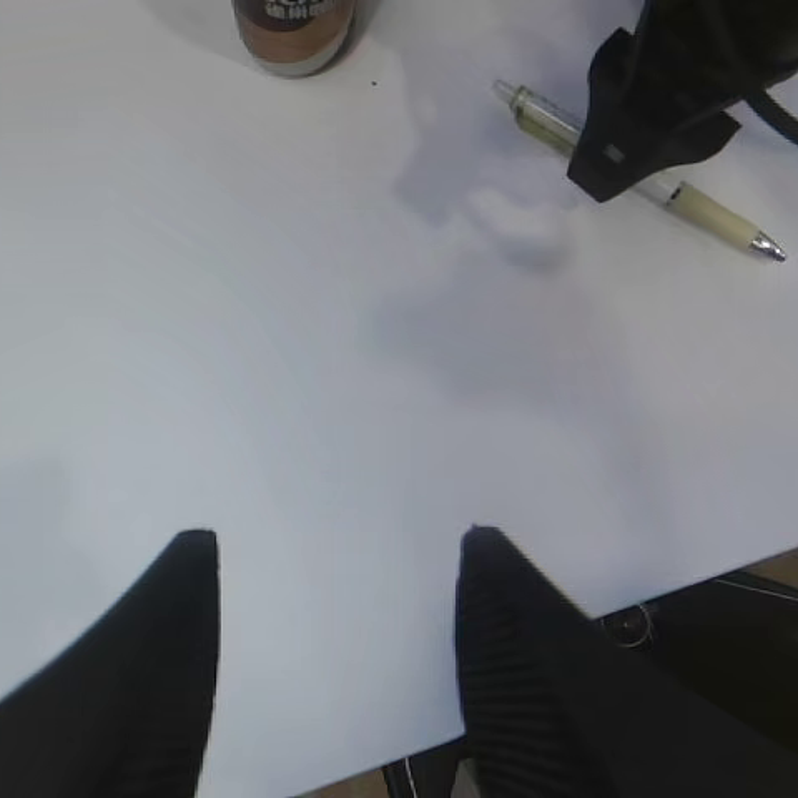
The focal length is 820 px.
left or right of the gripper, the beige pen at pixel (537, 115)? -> Right
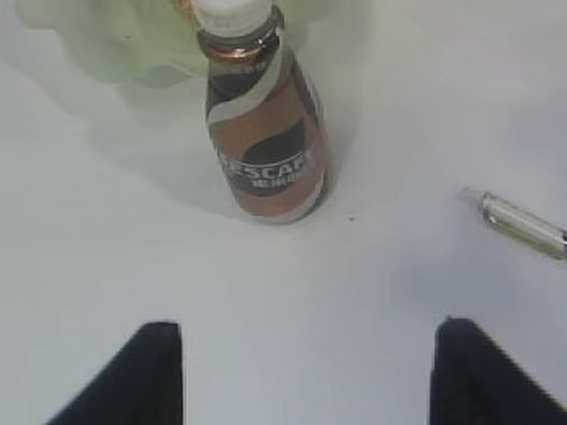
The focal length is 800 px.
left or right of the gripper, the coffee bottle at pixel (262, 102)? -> Left
